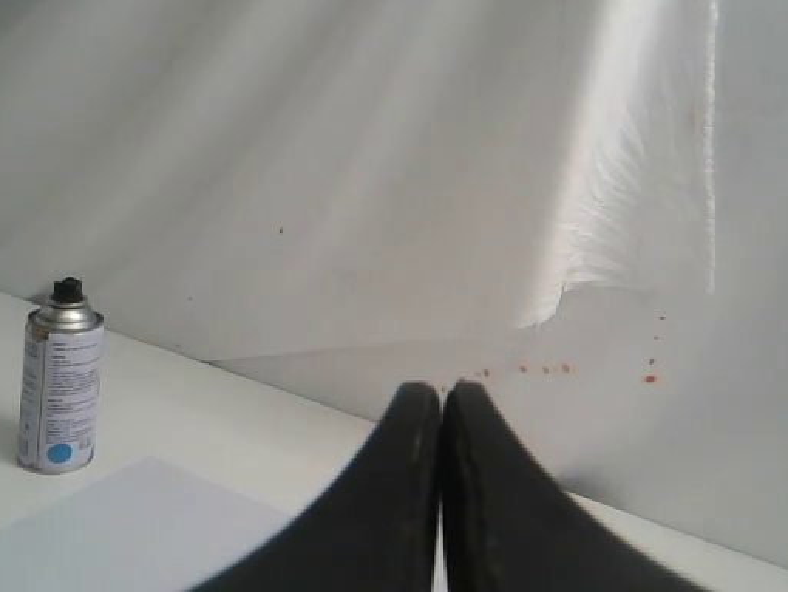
How much length does the spray can have in cm? Digits only. 16.9
Tell me the distance from the viewpoint to the paper. Give it in cm. Digits only. 57.4
Tell me how far into the scene the spray can sits, measured from the camera. Give it in cm. Digits only. 63.6
